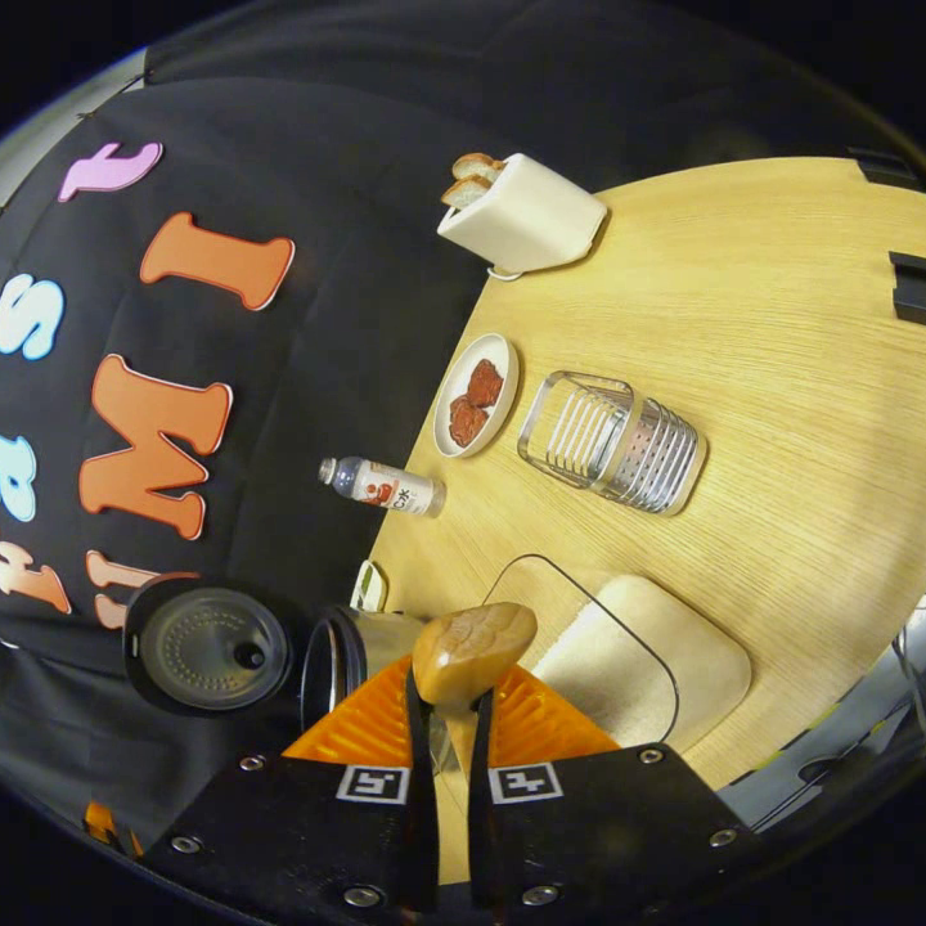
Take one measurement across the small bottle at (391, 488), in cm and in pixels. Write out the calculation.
True size ≈ 19.7 cm
Edges: (320, 468), (442, 503)
Size in the image = √((442 - 320)² + (503 - 468)²) = 127 px
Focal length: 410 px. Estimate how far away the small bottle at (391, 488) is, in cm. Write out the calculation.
Distance = focal length · true size / size in the image = 410 · 19.7 / 127 = 63.6 cm
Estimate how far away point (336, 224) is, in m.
0.635
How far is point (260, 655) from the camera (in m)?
0.473
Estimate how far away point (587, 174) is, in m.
0.636
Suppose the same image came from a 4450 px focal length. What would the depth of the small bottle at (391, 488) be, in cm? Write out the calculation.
Distance = focal length · true size / size in the image = 4450 · 19.7 / 127 = 690.3 cm
